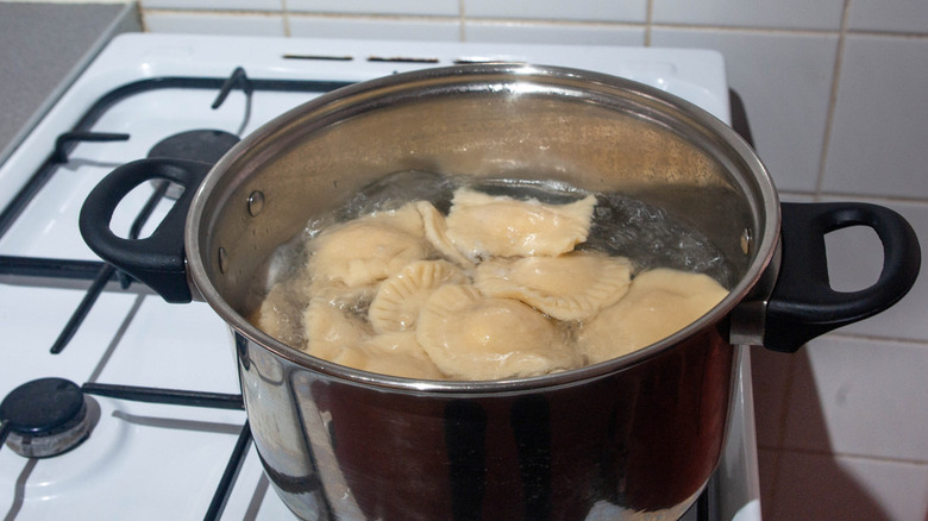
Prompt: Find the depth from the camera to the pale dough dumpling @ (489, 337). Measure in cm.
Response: 60.1cm

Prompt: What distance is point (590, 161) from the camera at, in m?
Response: 0.705m

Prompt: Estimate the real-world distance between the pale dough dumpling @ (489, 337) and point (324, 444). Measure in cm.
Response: 10.5cm

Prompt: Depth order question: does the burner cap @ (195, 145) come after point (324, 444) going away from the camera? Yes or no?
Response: Yes

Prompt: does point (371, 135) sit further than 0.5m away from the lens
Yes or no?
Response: Yes

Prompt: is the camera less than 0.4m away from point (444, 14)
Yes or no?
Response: No

